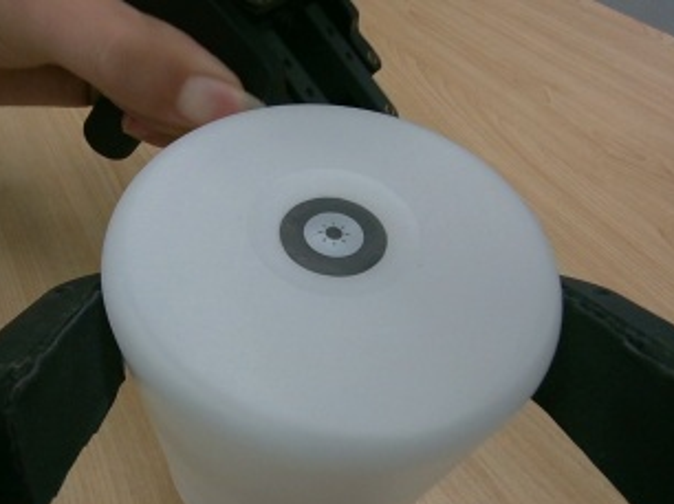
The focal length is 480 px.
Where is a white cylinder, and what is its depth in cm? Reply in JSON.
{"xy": [331, 287], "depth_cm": 7.2}
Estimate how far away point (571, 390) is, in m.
0.08
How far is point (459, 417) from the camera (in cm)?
6.1
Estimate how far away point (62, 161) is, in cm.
27.7
